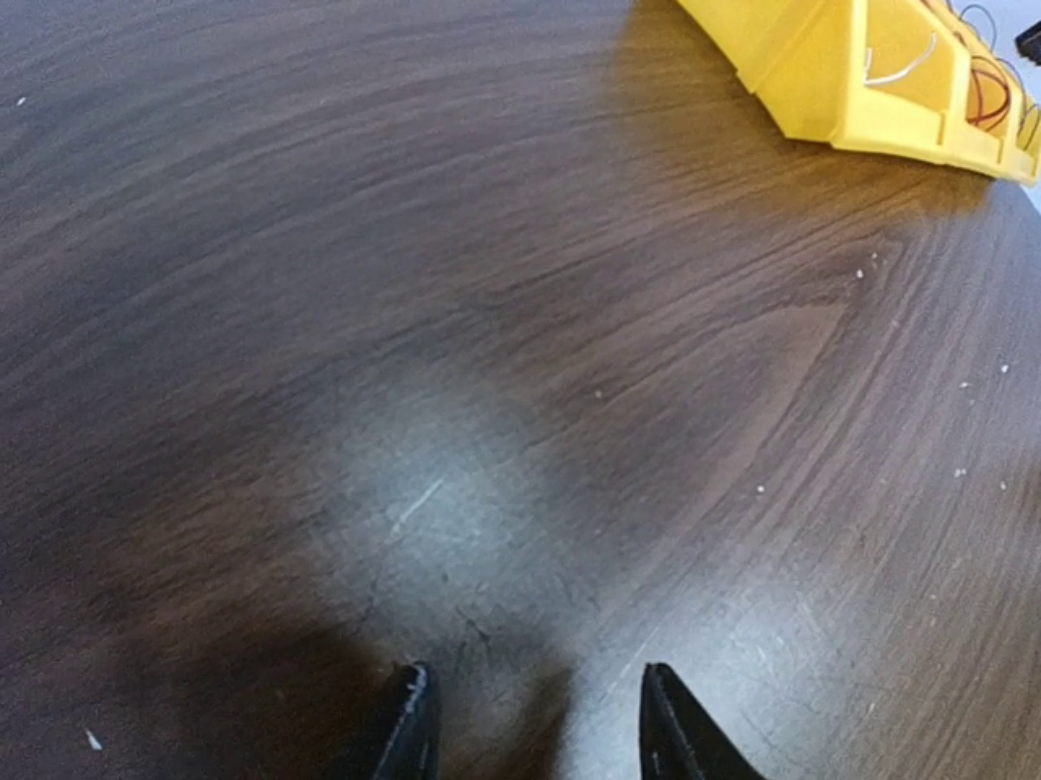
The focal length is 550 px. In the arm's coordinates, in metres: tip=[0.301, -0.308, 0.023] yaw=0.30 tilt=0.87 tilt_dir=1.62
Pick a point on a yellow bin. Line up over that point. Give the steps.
Yellow bin: pixel (815, 80)
Where the gripper would land: (521, 683)
Offset right in the picture ~ 0.113 m
Offset up in the picture ~ 0.211 m
Picture right, in the arm's axes = (cos(yaw), sin(yaw)) = (cos(0.30), sin(0.30)) = (0.955, 0.296)
Picture up, in the arm's axes = (-sin(yaw), cos(yaw)) = (-0.296, 0.955)
Move = offset right * picture right + offset up * picture up = 0.113 * (0.955, 0.296) + 0.211 * (-0.296, 0.955) = (0.045, 0.235) m
Target = tip + move = (0.301, -0.308) + (0.045, 0.235) = (0.346, -0.073) m
Length of the move = sqrt(0.045**2 + 0.235**2) = 0.239 m
Lined up before moving (within 0.02 m)? 0.239 >= 0.02, so no
